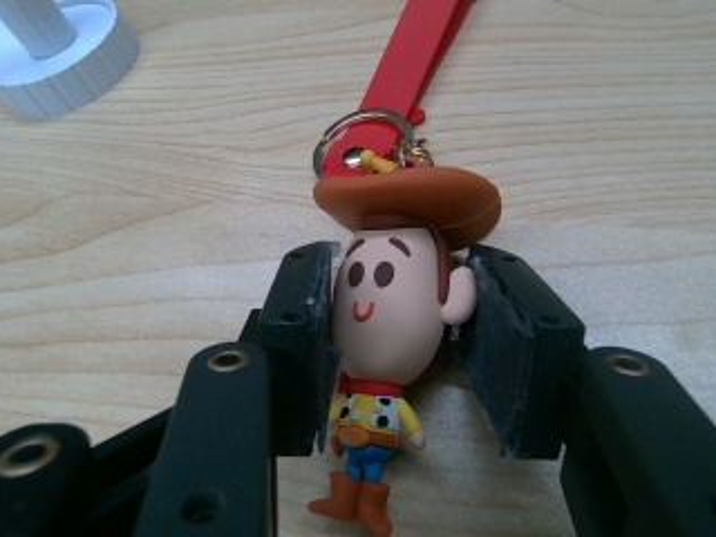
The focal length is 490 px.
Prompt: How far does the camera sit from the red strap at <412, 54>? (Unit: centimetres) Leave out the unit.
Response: 15.5

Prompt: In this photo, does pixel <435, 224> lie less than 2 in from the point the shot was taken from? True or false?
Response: False

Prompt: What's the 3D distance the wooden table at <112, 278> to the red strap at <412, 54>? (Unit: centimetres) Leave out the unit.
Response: 11.4

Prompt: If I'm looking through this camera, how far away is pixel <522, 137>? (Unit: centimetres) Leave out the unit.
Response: 14.0

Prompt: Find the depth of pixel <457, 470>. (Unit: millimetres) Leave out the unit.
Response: 98

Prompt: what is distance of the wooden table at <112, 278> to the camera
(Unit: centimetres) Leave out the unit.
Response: 14.1

